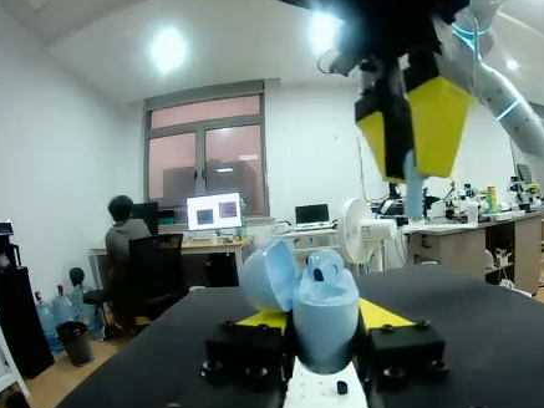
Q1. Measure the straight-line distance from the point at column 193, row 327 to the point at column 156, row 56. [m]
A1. 2.6

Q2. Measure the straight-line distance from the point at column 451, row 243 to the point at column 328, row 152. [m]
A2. 1.8

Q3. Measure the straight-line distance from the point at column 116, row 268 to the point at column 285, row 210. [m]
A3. 1.8

